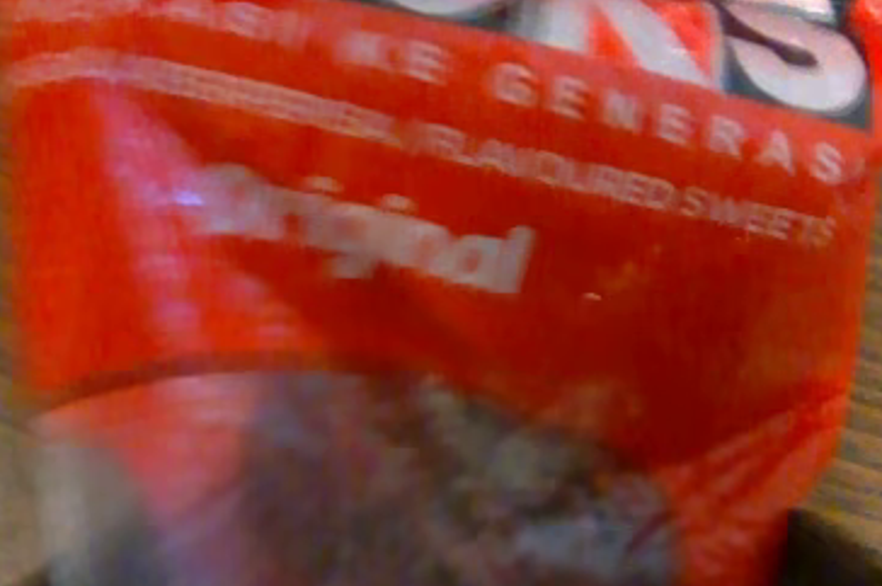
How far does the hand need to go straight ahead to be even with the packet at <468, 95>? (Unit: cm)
2.3

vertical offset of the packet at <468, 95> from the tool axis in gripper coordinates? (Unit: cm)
up by 5.0

